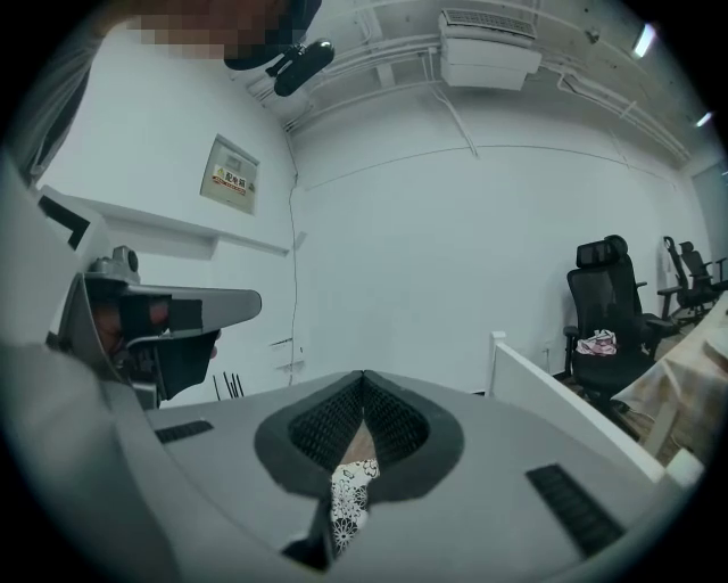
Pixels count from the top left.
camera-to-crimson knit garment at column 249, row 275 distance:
no crimson knit garment in this image
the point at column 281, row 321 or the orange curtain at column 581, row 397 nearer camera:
no orange curtain visible
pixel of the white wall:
column 478, row 251
